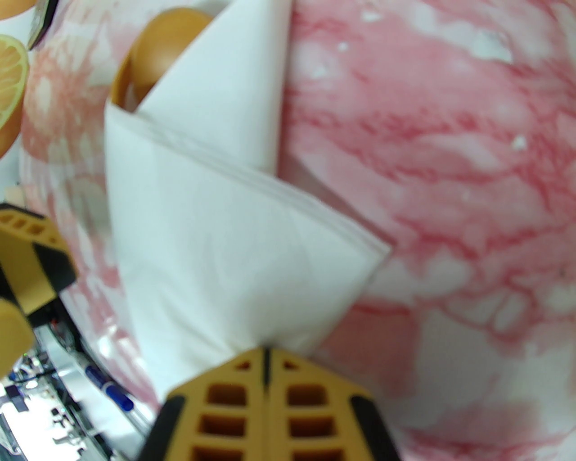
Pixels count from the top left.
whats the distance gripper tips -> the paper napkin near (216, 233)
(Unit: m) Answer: around 0.049 metres
